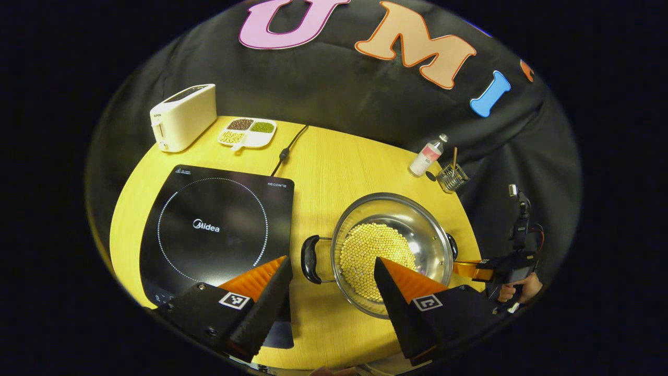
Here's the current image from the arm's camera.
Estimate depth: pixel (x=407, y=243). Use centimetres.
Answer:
30.0 centimetres
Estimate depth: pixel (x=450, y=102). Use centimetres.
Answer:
40.0 centimetres
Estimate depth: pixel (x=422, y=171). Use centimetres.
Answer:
51.9 centimetres
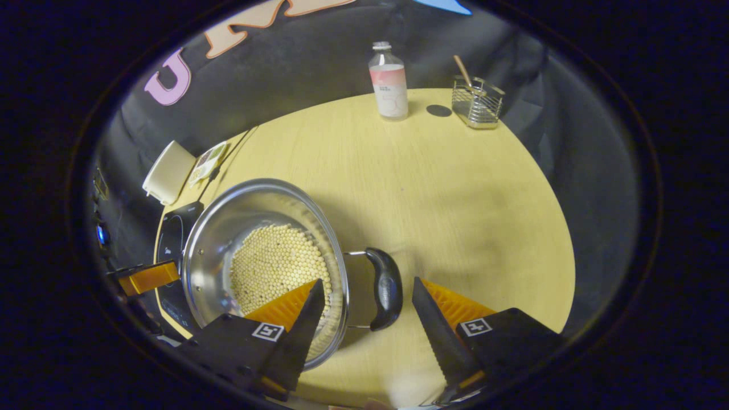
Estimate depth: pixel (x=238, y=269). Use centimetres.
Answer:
22.6 centimetres
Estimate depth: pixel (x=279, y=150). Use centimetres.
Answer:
34.8 centimetres
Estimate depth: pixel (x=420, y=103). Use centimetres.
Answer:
34.2 centimetres
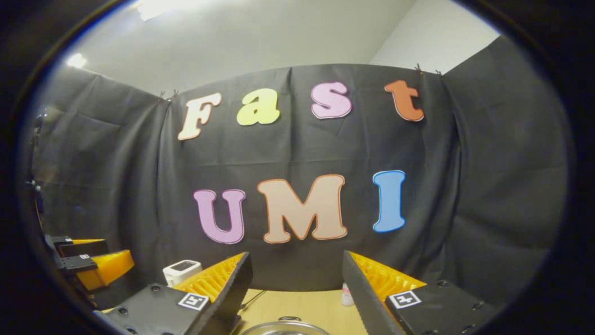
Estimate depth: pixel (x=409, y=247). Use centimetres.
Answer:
66.9 centimetres
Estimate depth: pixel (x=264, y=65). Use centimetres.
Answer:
113.0 centimetres
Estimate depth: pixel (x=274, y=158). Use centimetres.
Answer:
80.7 centimetres
